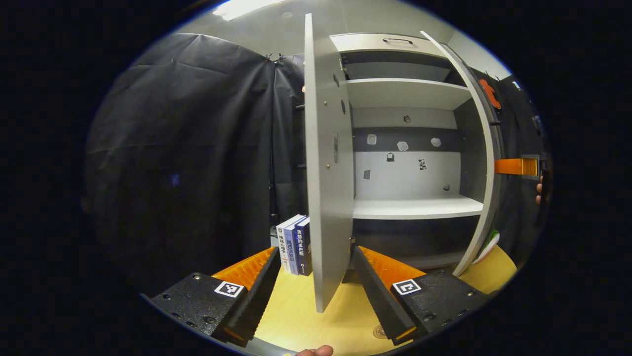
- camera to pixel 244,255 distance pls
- Somewhere near 26.7 in.
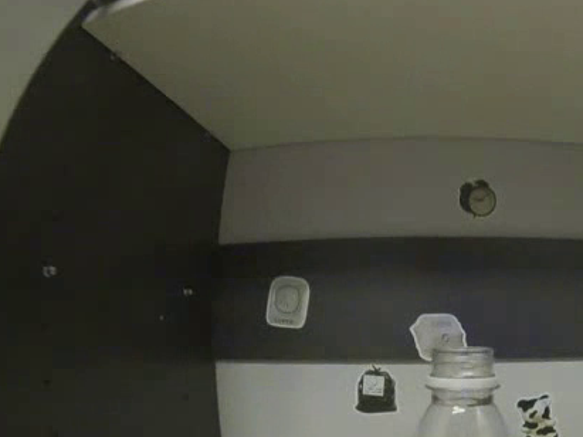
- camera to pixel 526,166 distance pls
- Somewhere near 14.9 in.
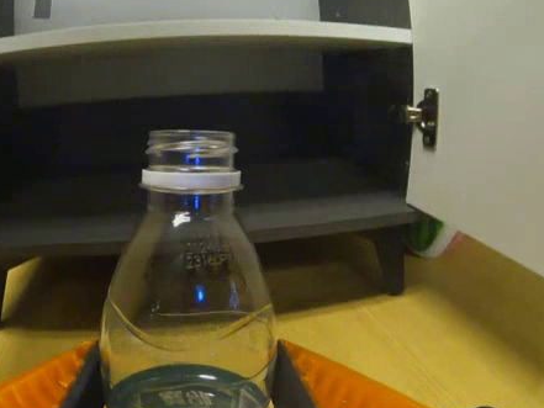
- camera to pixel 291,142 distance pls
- Somewhere near 24.4 in.
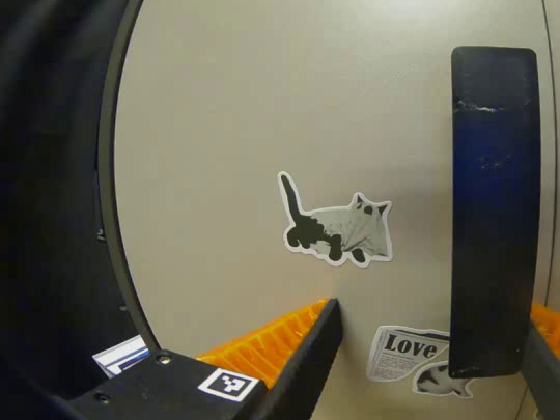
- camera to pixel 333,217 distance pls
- Somewhere near 5.8 in.
